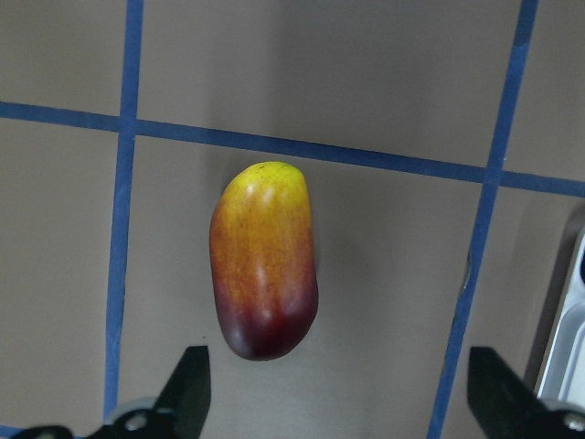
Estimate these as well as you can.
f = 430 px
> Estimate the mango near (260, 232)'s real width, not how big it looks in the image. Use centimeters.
6.0 centimeters
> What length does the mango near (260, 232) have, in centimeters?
11.5 centimeters
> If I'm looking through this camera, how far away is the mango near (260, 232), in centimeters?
23.8 centimeters
